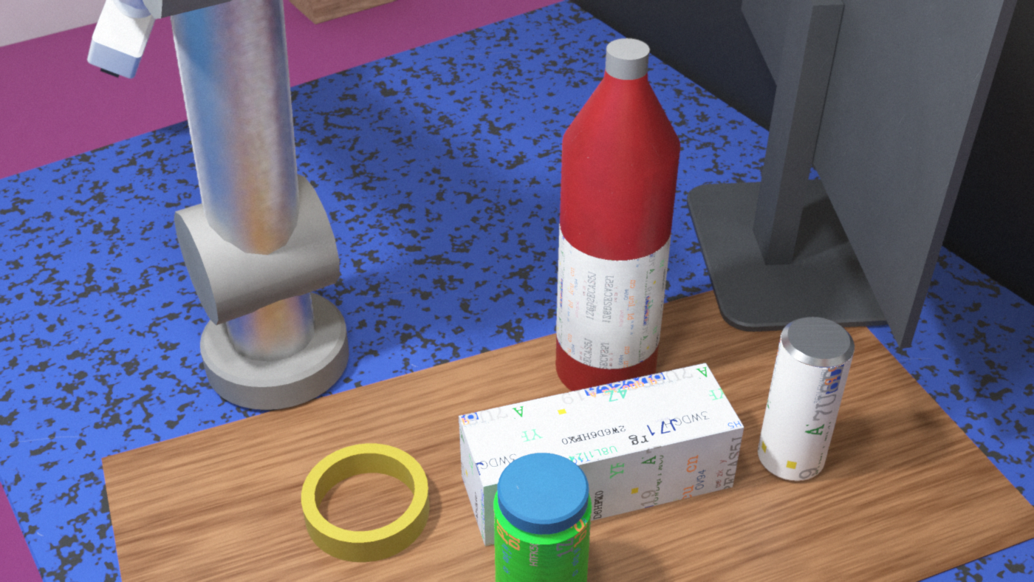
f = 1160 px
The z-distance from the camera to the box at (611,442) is 85.2 cm.
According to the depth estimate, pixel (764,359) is 101.9 cm from the camera.
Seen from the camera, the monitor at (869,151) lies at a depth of 88.9 cm.
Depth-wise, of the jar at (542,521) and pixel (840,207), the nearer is the jar at (542,521).
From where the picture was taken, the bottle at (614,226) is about 85.7 cm away.
